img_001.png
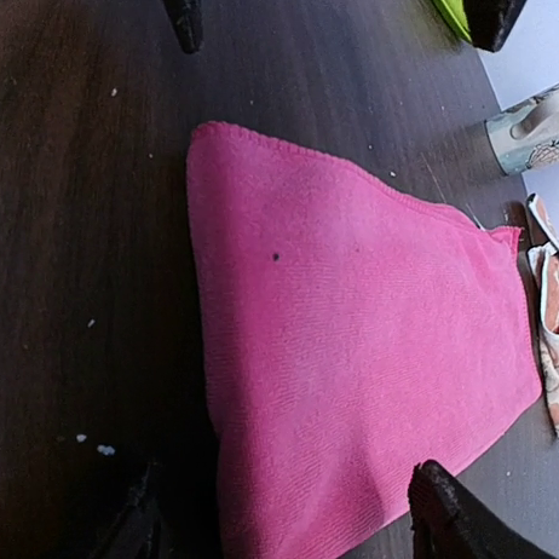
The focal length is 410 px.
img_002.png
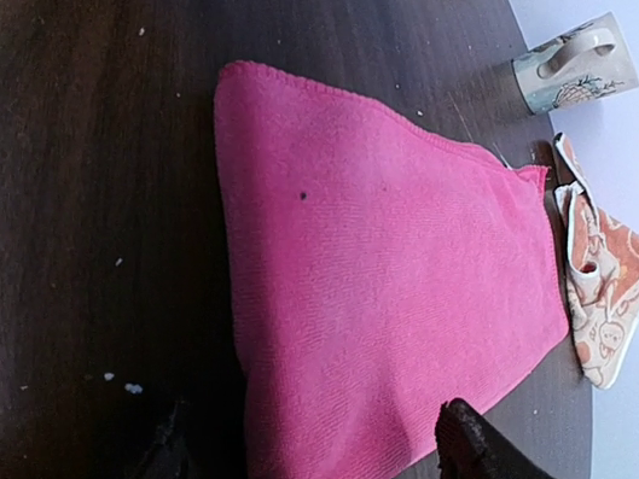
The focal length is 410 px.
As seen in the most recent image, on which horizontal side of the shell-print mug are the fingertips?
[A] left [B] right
[A]
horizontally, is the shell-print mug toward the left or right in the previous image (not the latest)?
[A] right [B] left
[A]
